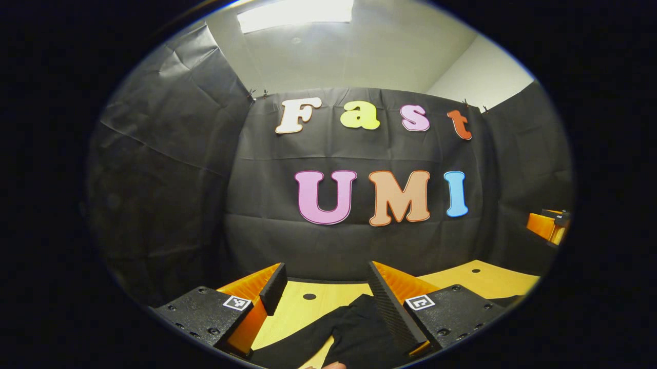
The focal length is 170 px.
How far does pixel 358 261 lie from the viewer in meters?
0.688

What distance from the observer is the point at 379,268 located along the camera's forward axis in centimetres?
12.3

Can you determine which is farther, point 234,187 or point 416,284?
point 234,187

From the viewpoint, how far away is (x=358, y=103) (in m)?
0.886

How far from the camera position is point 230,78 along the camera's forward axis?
603 millimetres

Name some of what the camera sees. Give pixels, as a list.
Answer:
- light wooden table (477, 277)

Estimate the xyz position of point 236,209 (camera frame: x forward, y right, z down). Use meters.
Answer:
(0.779, -0.499, 0.144)

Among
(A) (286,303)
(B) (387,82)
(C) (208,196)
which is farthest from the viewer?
(B) (387,82)

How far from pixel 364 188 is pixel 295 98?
841 mm

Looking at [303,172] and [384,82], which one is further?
[384,82]

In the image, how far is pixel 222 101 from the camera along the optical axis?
617mm

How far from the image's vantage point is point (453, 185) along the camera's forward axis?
2.316 ft

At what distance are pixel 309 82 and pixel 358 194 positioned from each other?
2.114 meters

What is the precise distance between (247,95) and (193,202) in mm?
896

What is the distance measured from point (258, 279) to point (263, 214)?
2.364ft

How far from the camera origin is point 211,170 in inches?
25.25

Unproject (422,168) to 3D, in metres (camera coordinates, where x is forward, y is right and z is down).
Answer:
(0.743, 0.492, -0.106)

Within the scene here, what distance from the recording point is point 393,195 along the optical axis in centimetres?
73.4
